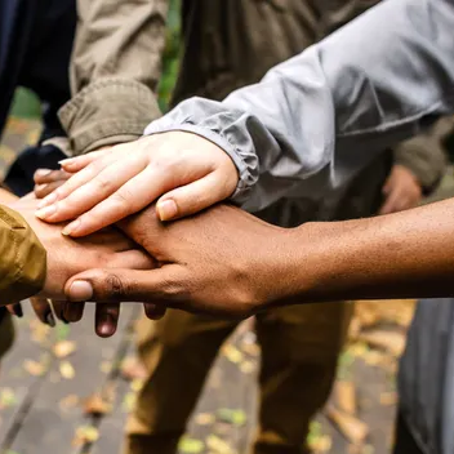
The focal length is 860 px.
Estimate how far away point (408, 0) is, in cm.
100.8
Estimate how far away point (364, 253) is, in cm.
89.5
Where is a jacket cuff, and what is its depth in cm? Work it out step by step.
Pixel: (108, 114)
Opposite edges: (65, 128), (155, 97)
Apparent size = sqrt((155 - 65)^2 + (128 - 97)^2) = 95 px
True size ≈ 12.1 cm
Distance from the camera = focal length * true size / apparent size = 860 * 12.1 / 95 = 109.5 cm
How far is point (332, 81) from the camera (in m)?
0.996
